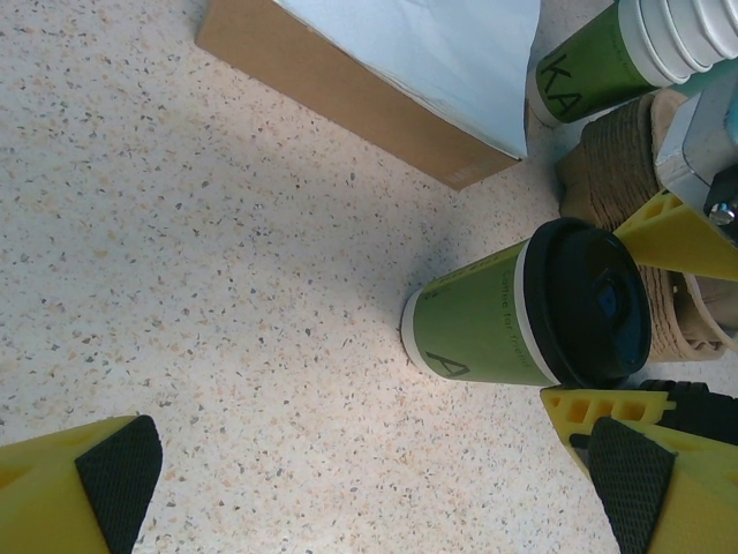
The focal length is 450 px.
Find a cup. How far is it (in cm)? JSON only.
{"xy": [547, 312], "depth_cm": 19.2}
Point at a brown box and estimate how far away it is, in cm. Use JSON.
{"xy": [251, 35], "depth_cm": 23.0}
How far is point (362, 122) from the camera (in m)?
0.28
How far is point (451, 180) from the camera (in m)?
0.33
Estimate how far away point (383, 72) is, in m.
0.24
